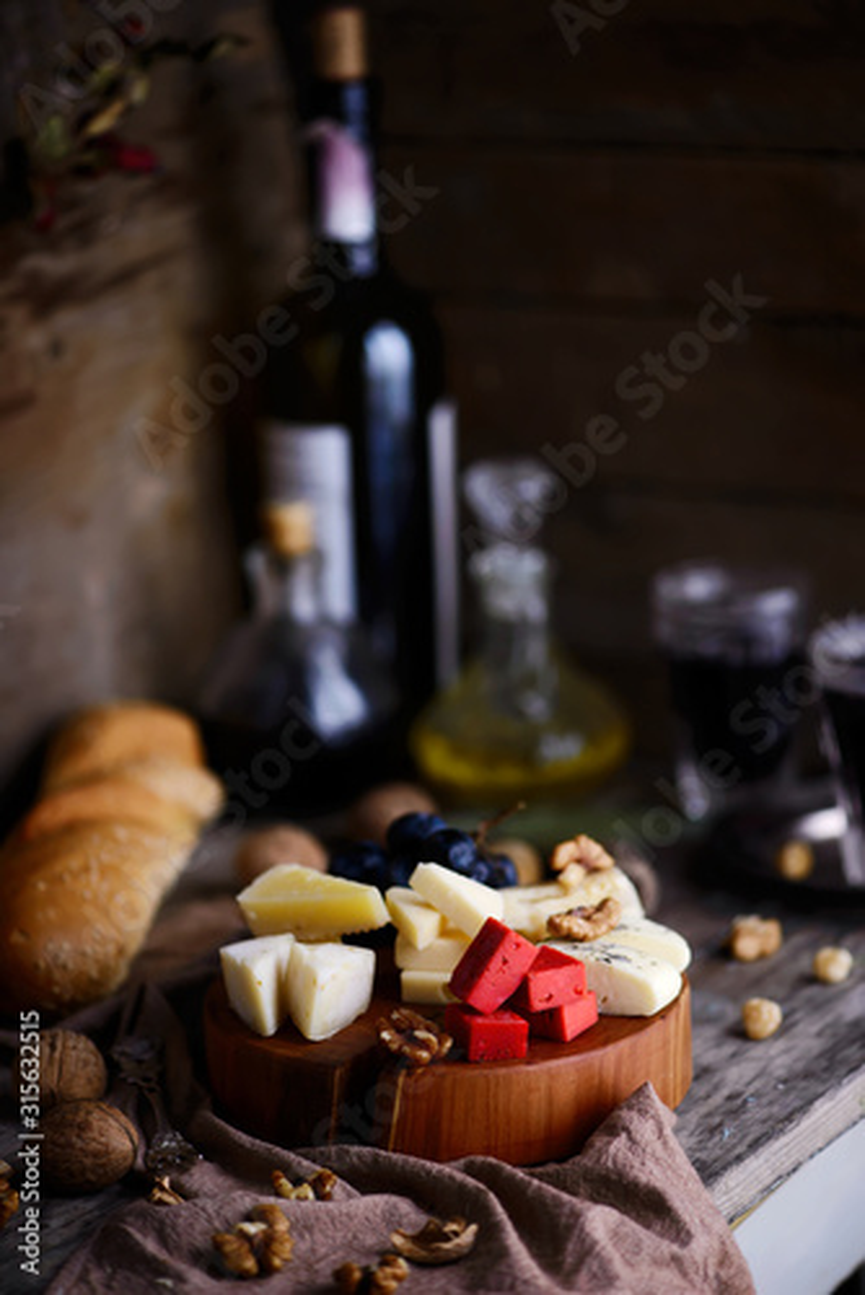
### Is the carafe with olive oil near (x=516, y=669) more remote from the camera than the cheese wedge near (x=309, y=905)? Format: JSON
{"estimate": true}

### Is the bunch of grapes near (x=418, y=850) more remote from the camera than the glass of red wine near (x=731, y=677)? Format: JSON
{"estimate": false}

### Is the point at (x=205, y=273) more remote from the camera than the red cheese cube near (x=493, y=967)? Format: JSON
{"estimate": true}

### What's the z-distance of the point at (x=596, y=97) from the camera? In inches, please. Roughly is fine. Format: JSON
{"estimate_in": 51}

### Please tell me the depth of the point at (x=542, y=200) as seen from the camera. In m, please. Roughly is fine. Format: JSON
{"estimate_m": 1.32}

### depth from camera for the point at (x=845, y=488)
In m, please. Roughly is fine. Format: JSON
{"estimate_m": 1.30}

